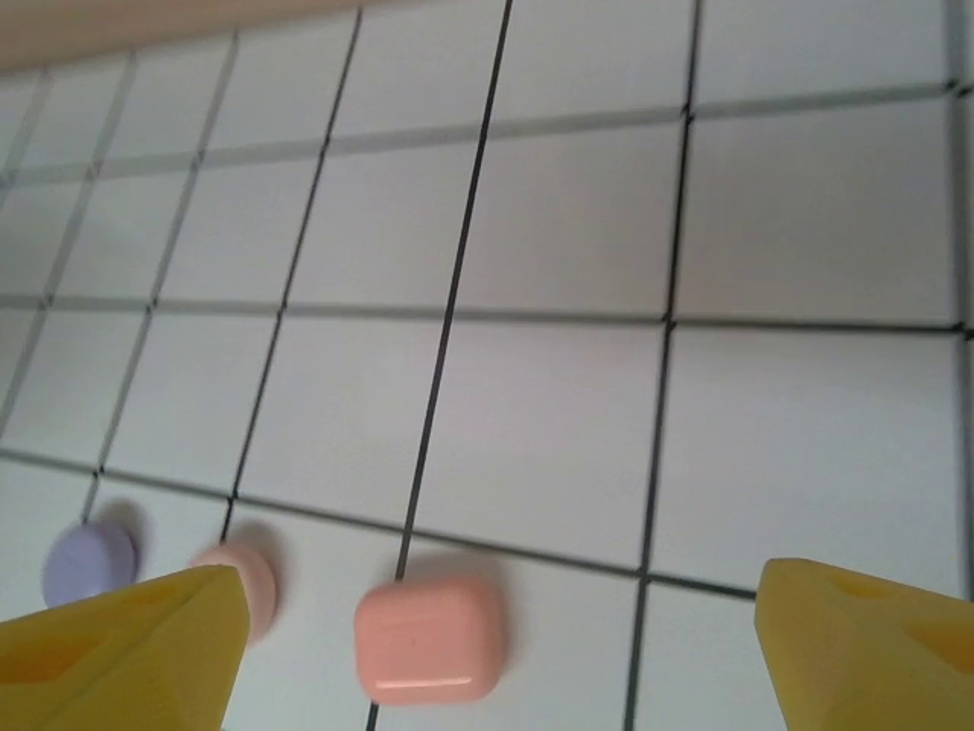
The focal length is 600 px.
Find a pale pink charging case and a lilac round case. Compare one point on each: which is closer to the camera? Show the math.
Pale pink charging case: at (428, 635), depth ≈ 22.3 cm
Lilac round case: at (89, 564), depth ≈ 29.2 cm
Compare the depths: 22.3 < 29.2
Closer: pale pink charging case
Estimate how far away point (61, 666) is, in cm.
7.3
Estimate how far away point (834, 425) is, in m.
0.21
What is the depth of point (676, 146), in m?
0.27
